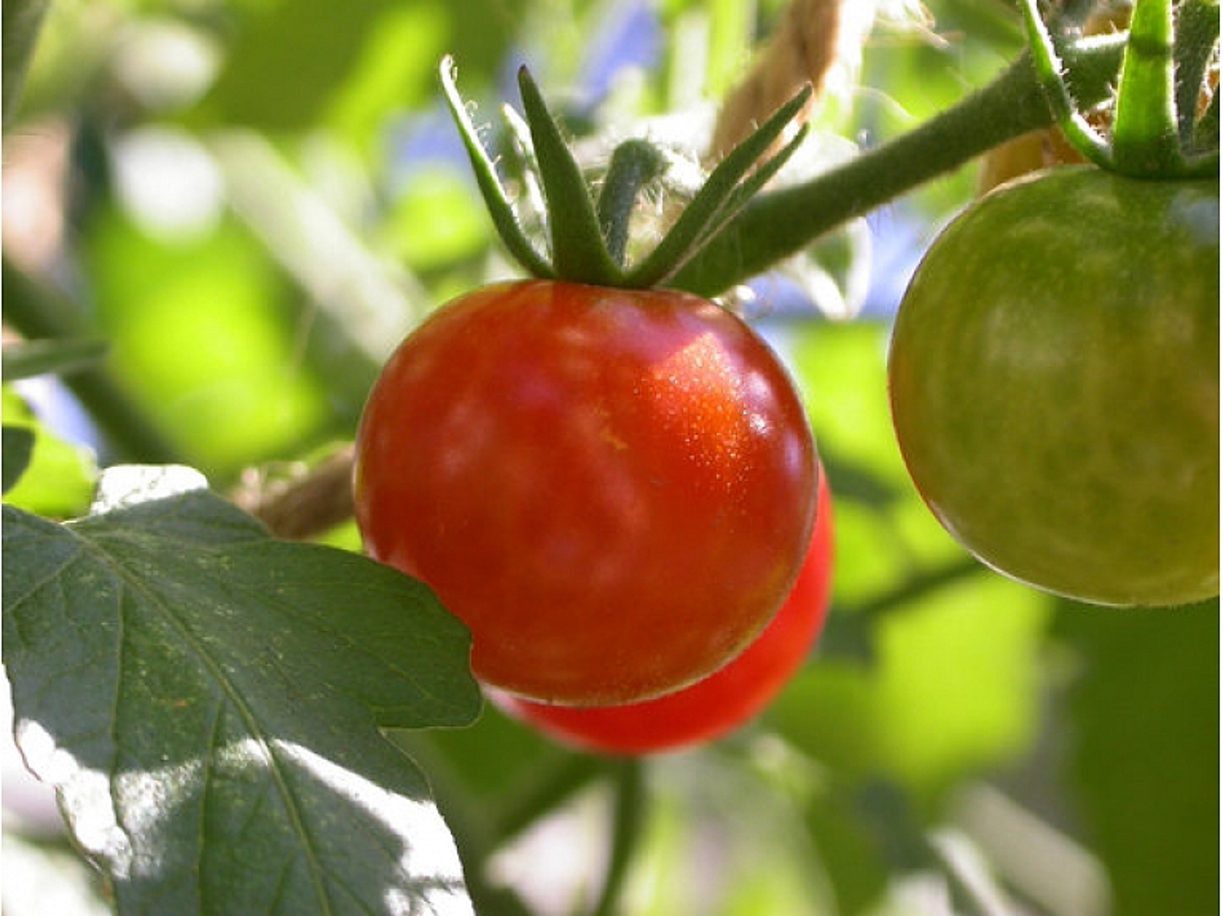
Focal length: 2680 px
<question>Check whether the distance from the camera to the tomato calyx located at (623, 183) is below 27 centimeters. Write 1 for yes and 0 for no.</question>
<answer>1</answer>
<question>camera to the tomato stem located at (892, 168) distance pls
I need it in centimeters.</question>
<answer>Approximately 17.7 centimeters.</answer>
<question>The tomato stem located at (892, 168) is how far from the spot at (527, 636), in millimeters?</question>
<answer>roughly 40 millimeters</answer>
